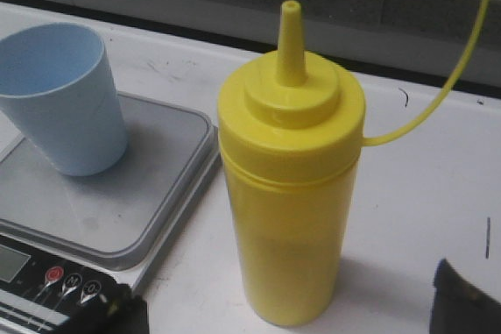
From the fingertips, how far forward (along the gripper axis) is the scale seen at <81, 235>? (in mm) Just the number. 167
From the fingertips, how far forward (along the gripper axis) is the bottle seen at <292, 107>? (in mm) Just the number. 61
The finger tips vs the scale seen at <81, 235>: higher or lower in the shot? lower
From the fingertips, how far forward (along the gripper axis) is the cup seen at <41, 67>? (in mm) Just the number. 218
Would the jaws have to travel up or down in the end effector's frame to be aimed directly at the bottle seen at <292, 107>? up
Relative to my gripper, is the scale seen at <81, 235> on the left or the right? left
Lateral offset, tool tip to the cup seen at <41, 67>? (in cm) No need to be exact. 17 to the left
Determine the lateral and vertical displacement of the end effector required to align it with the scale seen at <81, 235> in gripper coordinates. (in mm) 137 to the left, 58 down
